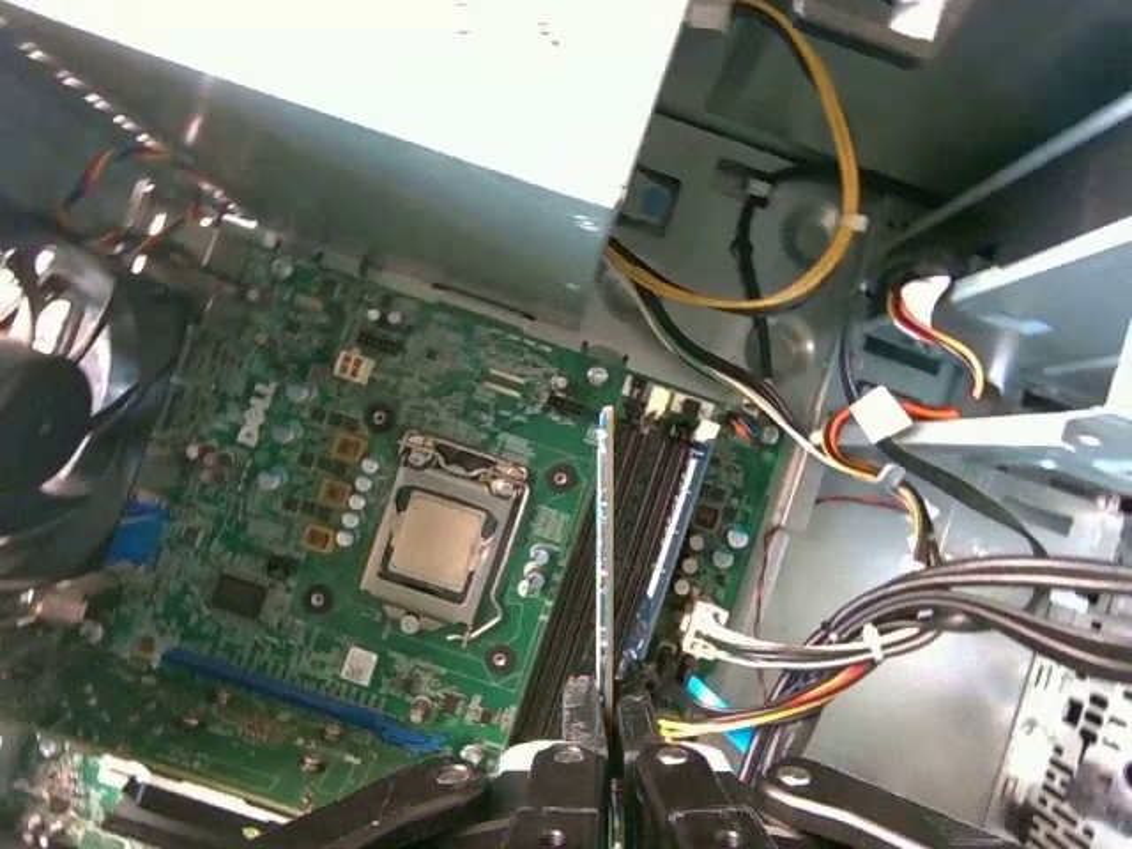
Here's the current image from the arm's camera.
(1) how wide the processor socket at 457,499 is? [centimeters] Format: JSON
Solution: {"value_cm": 5.0}
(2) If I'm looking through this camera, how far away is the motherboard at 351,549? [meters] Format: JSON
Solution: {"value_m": 0.273}
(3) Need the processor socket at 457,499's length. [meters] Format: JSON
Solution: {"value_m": 0.071}
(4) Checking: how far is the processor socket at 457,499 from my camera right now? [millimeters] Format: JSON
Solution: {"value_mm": 270}
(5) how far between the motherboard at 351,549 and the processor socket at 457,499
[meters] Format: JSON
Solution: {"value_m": 0.046}
